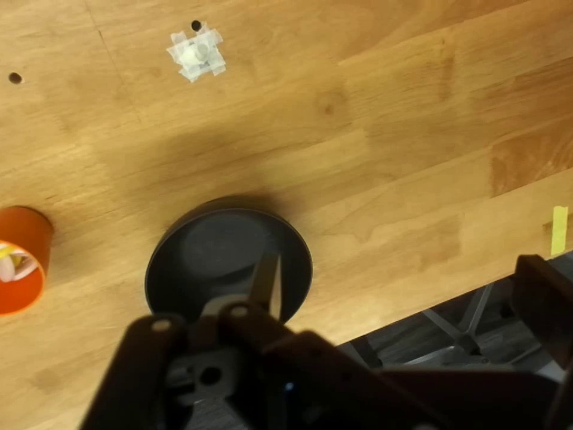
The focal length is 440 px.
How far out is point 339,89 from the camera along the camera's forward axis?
45.2 centimetres

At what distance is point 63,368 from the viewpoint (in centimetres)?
53.9

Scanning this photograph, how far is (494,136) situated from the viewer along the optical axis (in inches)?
20.36

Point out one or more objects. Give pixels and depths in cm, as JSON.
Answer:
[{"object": "upright orange cup", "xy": [28, 230], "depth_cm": 40.3}, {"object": "bench", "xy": [383, 202], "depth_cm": 52.8}, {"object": "black bowl", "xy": [212, 253], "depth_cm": 50.4}]

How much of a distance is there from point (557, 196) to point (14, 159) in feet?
2.11

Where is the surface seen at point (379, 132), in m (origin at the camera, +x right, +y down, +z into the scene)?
(0.104, -0.092, 0.484)

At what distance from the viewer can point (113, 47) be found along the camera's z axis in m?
0.39

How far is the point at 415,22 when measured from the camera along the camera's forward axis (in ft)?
1.43

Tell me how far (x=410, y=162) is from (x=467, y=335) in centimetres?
118.0

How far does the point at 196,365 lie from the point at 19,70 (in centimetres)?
37.7

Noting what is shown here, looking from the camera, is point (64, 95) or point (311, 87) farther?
point (311, 87)

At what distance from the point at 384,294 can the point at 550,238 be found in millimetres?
261

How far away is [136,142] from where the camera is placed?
0.43 metres

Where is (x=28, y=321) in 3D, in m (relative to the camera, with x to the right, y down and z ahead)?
(-0.282, 0.117, 0.500)

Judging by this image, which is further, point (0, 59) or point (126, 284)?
point (126, 284)

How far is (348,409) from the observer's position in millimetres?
76

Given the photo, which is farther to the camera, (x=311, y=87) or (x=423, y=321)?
(x=423, y=321)

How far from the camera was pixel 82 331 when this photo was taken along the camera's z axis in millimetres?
522
